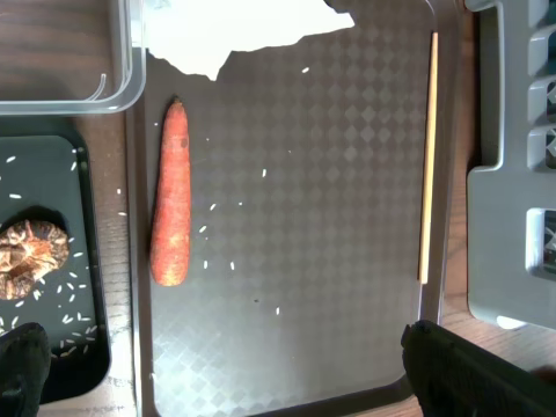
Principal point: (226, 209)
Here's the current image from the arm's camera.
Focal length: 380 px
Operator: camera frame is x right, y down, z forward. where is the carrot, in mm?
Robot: (-42, 12, 276)
